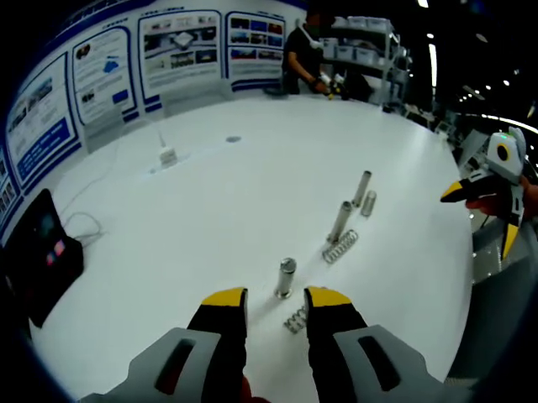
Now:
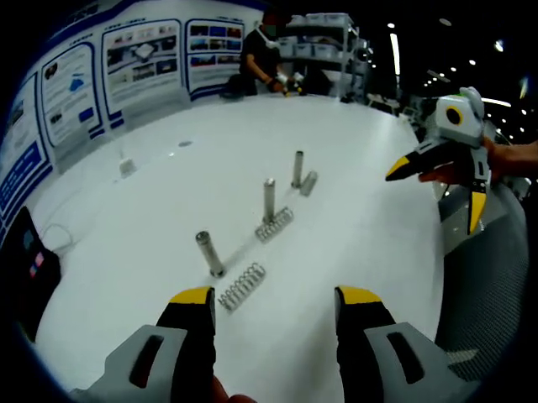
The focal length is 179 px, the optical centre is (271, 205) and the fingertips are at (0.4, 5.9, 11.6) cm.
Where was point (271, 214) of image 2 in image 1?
[338, 235]
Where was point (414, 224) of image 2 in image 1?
[453, 251]
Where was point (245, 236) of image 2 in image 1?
[310, 256]
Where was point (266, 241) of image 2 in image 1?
[332, 263]
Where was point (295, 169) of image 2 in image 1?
[359, 188]
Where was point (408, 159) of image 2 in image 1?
[461, 184]
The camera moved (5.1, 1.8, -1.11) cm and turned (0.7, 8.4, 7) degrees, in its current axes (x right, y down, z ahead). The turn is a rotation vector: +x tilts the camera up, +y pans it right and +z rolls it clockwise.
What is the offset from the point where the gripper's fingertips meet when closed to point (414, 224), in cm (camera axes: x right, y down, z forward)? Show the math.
In image 1: (453, 251)
Lens distortion: too large to triangulate
Depth ≈ 21.4 cm
Right of the camera ≈ 22.6 cm
Down from the camera ≈ 3.0 cm
Offset = (right, down, depth) - fingertips = (22.6, 3.0, 21.4) - (0.4, 5.9, 11.6) = (22.2, -2.9, 9.8) cm
Between the fingers? no
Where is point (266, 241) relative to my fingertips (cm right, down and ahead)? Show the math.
In image 1: (332, 263)
Lens distortion: too large to triangulate
Depth ≈ 19.7 cm
Right of the camera = (x - centre x) × depth / focal length = (266 - 271) × 19.7 / 179 = -0.6 cm
Down from the camera = (y - centre y) × depth / focal length = (241 - 205) × 19.7 / 179 = 4.0 cm
Offset = (right, down, depth) - fingertips = (-0.6, 4.0, 19.7) - (0.4, 5.9, 11.6) = (-1.0, -1.9, 8.1) cm
Between the fingers? no
